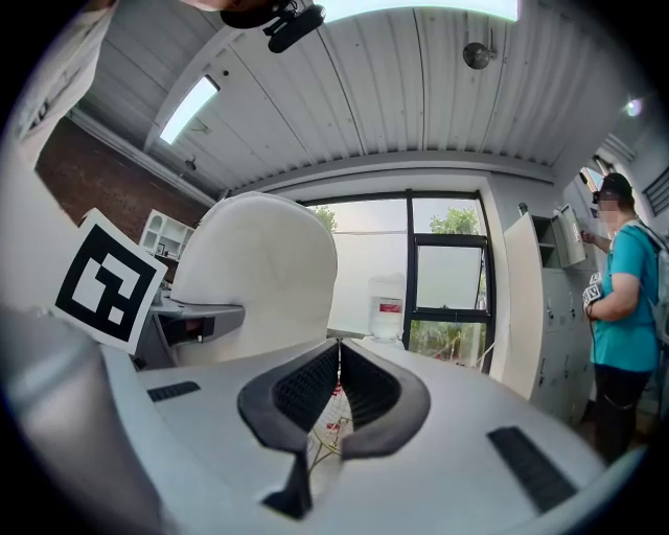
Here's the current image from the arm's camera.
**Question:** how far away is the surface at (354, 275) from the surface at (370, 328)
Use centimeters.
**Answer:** around 84.9 cm

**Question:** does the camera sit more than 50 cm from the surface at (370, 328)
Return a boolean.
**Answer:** true

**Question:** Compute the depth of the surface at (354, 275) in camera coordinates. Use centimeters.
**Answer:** around 184.6 cm

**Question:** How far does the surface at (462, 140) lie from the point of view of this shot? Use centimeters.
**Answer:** around 121.8 cm

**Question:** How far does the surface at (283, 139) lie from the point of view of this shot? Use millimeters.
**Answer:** around 1622 mm

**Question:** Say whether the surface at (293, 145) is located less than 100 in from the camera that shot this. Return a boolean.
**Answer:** true

